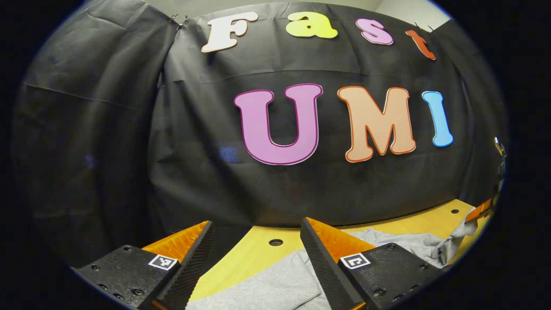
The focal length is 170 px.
### How far do you reckon pixel (x=361, y=153) is from pixel (x=385, y=120)?
(A) 23.2 inches
(B) 6.8 inches
(C) 42.9 inches
(D) 12.5 inches
B

### which one is more distant pixel (x=199, y=218) or pixel (x=356, y=234)
(A) pixel (x=356, y=234)
(B) pixel (x=199, y=218)
B

### Say whether pixel (x=385, y=120) is located less than 12 inches from the camera that shot this.
(A) Yes
(B) No
B

### Compute the norm of the vector from pixel (x=356, y=234) to pixel (x=199, y=218).
(A) 39.5 inches
(B) 16.6 inches
(C) 60.8 inches
(D) 25.6 inches
D

### Estimate the distance between the camera and pixel (x=312, y=102).
(A) 21.3 inches
(B) 61.4 inches
(C) 104.2 inches
(D) 36.2 inches
A

### Need depth of pixel (x=367, y=134) from the camera.
(A) 10.3 inches
(B) 20.9 inches
(C) 5.1 inches
B

### what depth is pixel (x=361, y=153) at
(A) 39.2 inches
(B) 21.2 inches
(C) 11.5 inches
B

